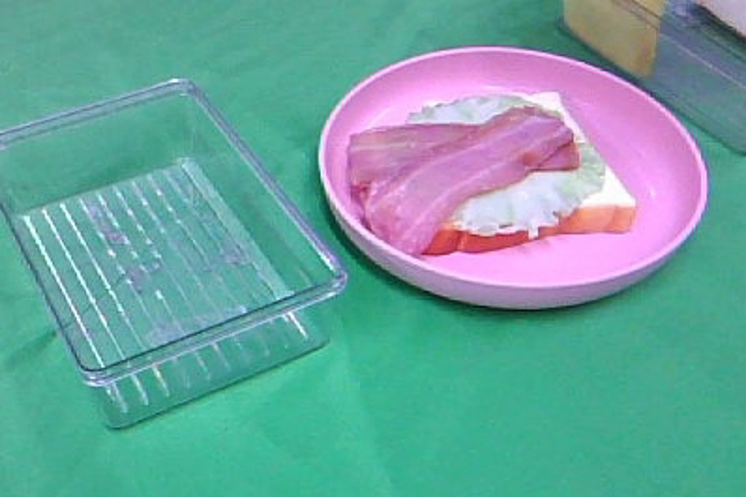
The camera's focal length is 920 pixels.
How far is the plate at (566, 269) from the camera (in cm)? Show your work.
Physical size ≈ 20.8 cm
Edges: (321, 178), (705, 178)
Size in pixels = 705 − 321 = 384 px
Distance from the camera = focal length × physical size ÷ size in pixels = 920 × 20.8 ÷ 384 = 49.8 cm
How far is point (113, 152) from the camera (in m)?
0.548
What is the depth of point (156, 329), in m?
0.480
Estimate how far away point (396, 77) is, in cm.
56.9
